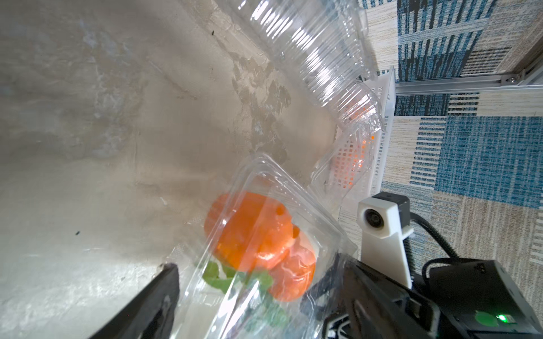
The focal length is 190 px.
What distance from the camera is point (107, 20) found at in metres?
0.115

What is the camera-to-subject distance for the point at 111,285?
0.455 feet

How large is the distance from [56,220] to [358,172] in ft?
1.578

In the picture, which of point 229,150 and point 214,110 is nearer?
point 214,110

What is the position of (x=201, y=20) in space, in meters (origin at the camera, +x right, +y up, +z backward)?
(-0.052, 0.116, -0.163)

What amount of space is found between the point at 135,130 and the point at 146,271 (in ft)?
0.357

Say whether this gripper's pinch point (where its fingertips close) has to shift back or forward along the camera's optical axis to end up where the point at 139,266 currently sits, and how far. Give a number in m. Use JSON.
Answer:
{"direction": "forward", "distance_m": 0.056}

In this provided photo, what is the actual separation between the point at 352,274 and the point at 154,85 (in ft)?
0.556

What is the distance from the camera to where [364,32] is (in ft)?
1.456

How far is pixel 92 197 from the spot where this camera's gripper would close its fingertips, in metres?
0.117

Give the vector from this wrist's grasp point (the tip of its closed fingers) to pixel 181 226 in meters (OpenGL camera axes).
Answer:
(-0.076, -0.004, -0.082)

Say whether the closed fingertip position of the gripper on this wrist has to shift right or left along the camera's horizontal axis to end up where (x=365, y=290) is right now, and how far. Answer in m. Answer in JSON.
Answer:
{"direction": "right", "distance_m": 0.043}

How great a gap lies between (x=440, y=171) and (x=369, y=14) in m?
0.472

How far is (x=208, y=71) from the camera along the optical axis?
175mm

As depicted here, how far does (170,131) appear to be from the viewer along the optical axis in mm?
155

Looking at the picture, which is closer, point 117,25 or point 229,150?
point 117,25

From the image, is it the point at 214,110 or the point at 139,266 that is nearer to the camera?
the point at 139,266

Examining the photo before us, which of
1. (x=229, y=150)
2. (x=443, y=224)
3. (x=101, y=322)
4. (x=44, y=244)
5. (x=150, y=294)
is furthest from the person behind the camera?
(x=443, y=224)

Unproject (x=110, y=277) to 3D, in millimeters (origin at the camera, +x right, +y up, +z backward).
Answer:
(-110, -77, -137)

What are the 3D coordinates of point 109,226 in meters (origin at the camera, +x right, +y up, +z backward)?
(-0.106, -0.040, -0.132)

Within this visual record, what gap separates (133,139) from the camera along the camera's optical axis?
0.444 ft

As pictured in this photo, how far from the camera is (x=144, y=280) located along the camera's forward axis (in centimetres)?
15.7

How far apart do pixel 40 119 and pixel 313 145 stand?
0.369m

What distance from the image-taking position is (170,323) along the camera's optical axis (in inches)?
3.31

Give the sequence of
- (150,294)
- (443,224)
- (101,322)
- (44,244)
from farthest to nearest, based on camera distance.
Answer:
(443,224) > (101,322) > (44,244) > (150,294)

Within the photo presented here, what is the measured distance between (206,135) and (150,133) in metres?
0.050

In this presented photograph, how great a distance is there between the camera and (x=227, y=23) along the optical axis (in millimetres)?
183
